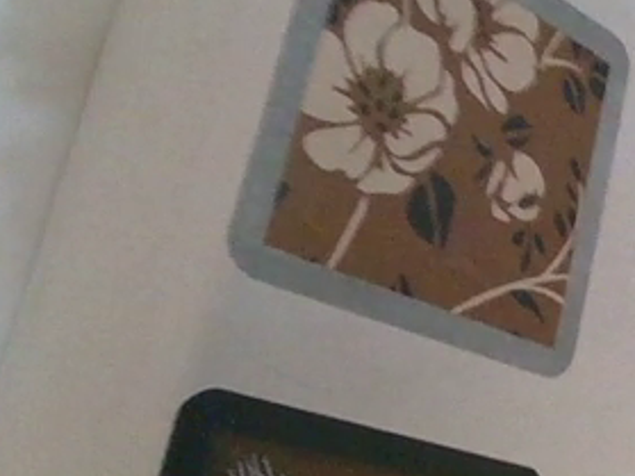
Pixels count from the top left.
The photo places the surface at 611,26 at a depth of 10 centimetres.
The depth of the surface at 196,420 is 7 centimetres.
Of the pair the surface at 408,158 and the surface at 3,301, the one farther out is the surface at 3,301.
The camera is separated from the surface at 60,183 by 15 centimetres.
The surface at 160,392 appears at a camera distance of 8 centimetres.
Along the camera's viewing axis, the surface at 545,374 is 9 centimetres out.
